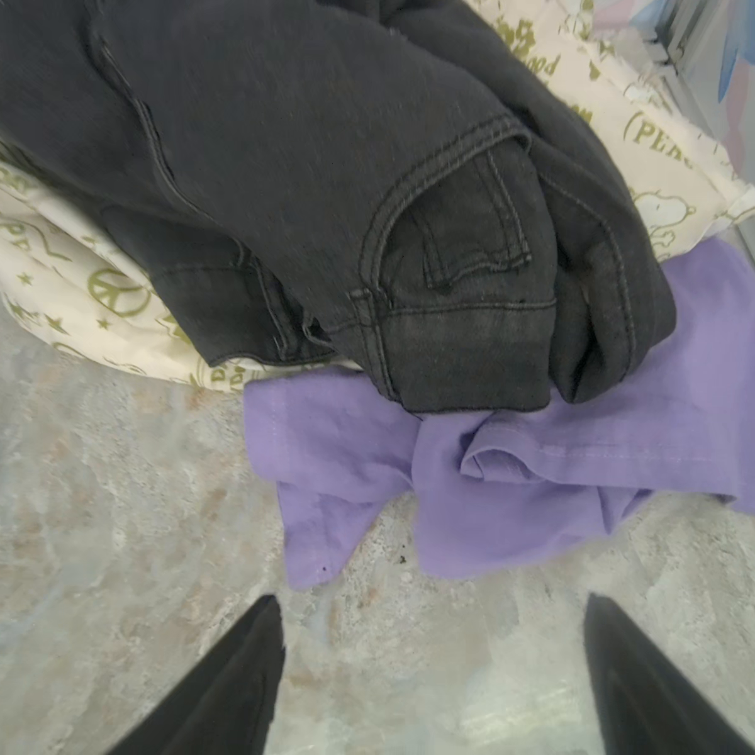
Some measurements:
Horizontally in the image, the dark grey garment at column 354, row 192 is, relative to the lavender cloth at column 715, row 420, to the left.
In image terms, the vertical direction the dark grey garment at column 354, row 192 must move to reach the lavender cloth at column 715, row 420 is down.
